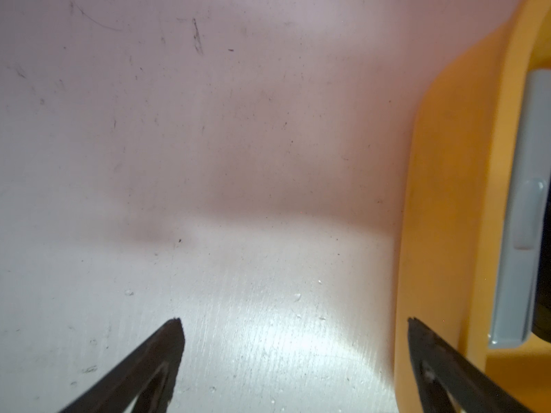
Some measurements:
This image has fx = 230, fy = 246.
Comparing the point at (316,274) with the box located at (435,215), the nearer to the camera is the box located at (435,215).
